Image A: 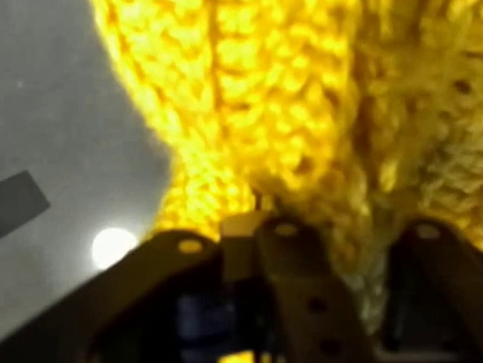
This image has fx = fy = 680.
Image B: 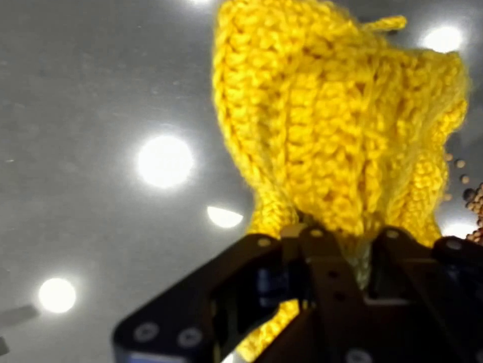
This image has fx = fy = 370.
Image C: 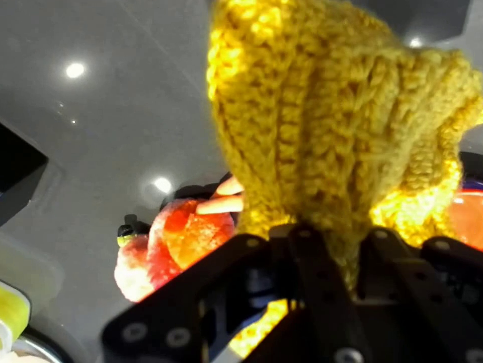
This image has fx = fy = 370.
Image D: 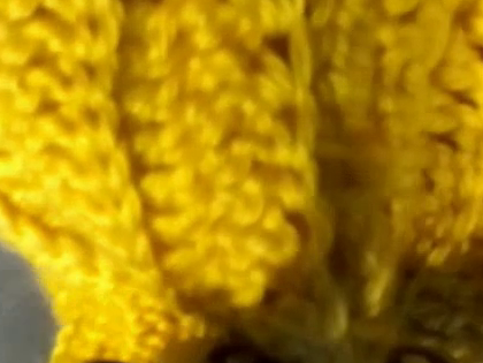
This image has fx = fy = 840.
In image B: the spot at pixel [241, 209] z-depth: 29.9 centimeters.
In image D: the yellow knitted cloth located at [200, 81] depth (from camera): 13.0 centimeters.
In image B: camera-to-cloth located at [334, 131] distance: 12.9 centimeters.
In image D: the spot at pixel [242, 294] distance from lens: 13.3 centimeters.
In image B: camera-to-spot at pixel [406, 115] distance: 13.2 centimeters.
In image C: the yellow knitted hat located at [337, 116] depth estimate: 13.0 centimeters.
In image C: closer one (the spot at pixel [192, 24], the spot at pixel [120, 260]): The spot at pixel [192, 24].
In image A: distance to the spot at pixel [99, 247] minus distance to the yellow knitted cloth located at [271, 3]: 12.1 centimeters.
